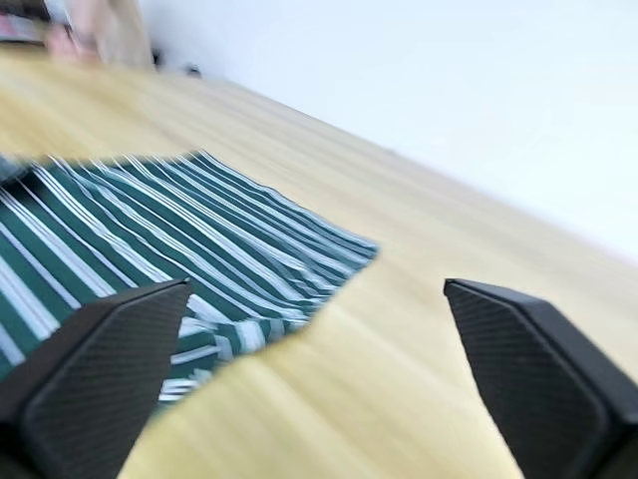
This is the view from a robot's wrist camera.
### What's the camera depth reading for the surface at (137,182)? Roughly is fine.
About 31 cm

### closer one? the surface at (563,73) / the surface at (441,346)
The surface at (441,346)

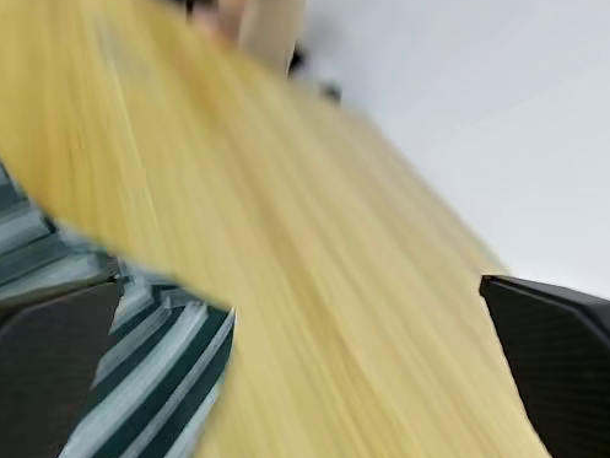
### What's the camera depth reading for the surface at (244,290)? Roughly is fine.
About 26 cm

### closer one? the surface at (347,400) / the surface at (436,269)
The surface at (347,400)

